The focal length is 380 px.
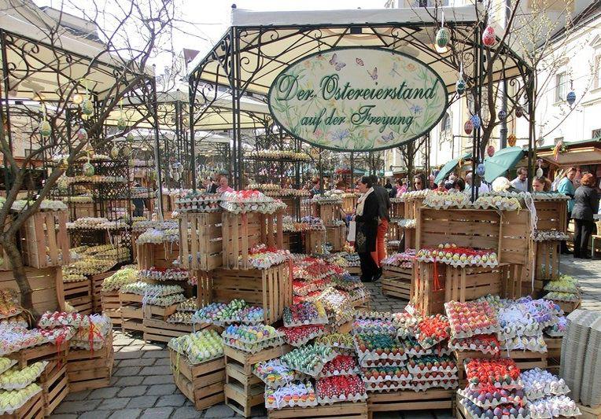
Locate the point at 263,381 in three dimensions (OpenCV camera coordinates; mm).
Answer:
(-362, 1668, 3715)

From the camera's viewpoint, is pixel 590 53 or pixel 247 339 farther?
pixel 590 53

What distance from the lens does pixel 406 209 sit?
8.79m

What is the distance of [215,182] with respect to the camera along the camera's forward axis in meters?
12.0

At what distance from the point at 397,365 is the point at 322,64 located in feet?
10.6

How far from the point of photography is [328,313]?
462cm

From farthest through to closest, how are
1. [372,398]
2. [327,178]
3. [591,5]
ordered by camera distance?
[327,178] → [591,5] → [372,398]

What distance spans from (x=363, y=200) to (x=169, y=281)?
3827 millimetres

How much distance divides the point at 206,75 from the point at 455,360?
6457 millimetres

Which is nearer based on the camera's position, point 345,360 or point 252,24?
point 345,360

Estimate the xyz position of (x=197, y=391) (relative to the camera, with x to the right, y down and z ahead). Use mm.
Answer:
(-1017, 1808, 3803)

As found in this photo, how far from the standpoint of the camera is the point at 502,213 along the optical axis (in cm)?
388

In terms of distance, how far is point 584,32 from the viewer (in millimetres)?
15258

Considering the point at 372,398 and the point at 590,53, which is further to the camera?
the point at 590,53

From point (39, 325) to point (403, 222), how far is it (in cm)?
661

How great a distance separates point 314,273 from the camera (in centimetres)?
665

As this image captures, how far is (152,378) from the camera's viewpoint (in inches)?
175

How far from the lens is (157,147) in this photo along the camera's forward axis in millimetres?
7109

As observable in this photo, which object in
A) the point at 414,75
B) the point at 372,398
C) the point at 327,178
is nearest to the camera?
the point at 372,398

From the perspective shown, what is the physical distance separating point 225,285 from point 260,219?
967mm

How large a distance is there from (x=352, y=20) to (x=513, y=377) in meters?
4.14

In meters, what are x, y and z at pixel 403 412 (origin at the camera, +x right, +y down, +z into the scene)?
(0.99, 1.96, 3.71)

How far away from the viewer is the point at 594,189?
945 cm
